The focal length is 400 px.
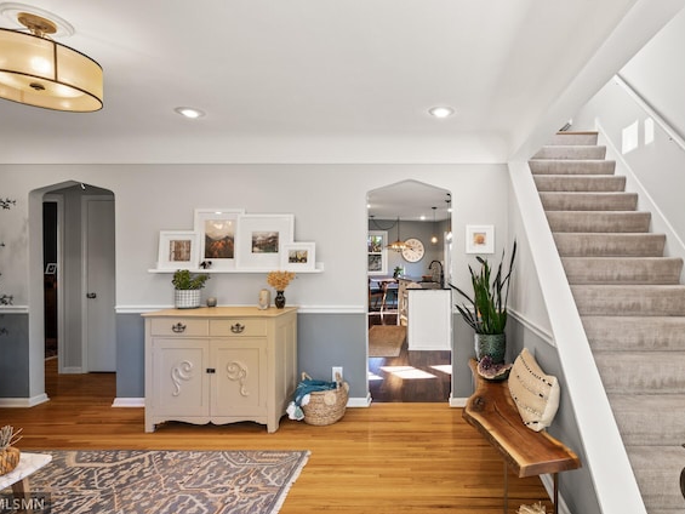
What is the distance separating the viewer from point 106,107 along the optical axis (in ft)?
9.82

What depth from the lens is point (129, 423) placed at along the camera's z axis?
3.34 m

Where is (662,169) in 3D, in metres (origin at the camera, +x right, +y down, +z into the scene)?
(2.28, -0.63, 2.80)

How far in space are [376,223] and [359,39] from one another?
9.53 meters

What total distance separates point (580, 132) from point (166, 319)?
13.6 ft

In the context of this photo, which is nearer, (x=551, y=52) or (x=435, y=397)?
(x=551, y=52)

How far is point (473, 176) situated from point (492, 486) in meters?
2.45

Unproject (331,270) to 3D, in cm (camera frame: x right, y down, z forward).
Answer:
(-10, 13, 370)

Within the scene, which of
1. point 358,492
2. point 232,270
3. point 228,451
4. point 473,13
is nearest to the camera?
point 473,13

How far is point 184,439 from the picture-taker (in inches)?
120

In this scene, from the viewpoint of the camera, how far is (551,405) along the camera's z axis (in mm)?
2028

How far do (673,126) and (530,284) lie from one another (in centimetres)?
141

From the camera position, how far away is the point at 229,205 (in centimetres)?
375

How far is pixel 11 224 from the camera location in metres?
3.78

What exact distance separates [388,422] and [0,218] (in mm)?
3936

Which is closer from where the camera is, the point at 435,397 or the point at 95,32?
the point at 95,32

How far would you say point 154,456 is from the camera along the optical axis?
276cm

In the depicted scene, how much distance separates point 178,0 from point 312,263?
2.25 m

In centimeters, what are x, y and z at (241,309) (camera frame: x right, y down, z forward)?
(-86, 45, 346)

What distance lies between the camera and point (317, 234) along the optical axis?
3.70 m

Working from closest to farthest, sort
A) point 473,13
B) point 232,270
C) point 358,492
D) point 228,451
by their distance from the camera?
point 473,13, point 358,492, point 228,451, point 232,270

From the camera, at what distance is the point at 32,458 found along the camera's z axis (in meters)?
1.92

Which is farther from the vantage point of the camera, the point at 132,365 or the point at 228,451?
the point at 132,365
